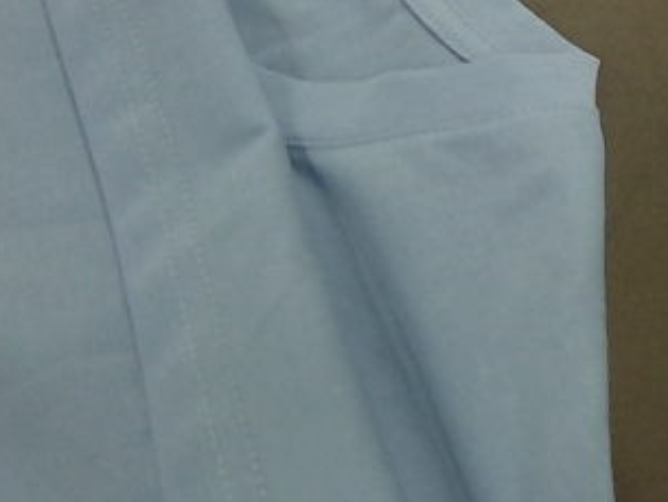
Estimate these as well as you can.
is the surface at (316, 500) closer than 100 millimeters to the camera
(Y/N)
N
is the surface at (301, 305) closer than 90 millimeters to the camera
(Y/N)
N
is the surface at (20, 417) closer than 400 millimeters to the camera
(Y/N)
Y
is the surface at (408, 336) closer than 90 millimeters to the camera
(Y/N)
N
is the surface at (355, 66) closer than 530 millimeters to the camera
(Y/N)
Y
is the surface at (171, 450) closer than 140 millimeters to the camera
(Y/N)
N
